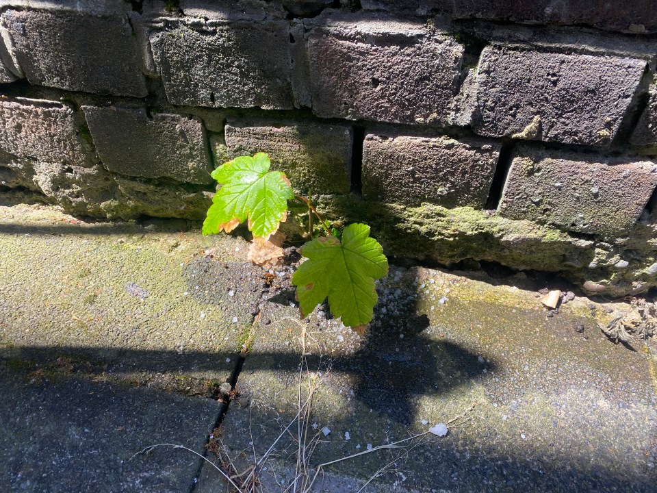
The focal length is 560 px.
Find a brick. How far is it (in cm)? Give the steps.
Pixel: (553, 95)
Edges: (472, 98), (634, 94)
Size in the image = √((634 - 472)² + (98 - 94)²) = 162 px
Real size ≈ 10.5 cm
Distance from the camera = focal length · real size / size in the image = 560 · 10.5 / 162 = 36.3 cm
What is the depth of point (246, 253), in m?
0.483
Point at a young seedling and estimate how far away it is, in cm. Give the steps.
Pixel: (321, 254)
Edges: (216, 169), (375, 303)
Size in the image = √((375 - 216)² + (303 - 169)²) = 208 px
Real size ≈ 14.3 cm
Distance from the camera = focal length · real size / size in the image = 560 · 14.3 / 208 = 38.5 cm
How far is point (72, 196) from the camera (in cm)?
50.2
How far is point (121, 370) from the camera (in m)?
0.390
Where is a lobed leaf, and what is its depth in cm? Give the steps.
Pixel: (341, 275)
Edges: (303, 316), (366, 224)
Size in the image = √((366 - 303)² + (316 - 224)²) = 112 px
Real size ≈ 7.6 cm
Distance from the camera = focal length · real size / size in the image = 560 · 7.6 / 112 = 38.0 cm
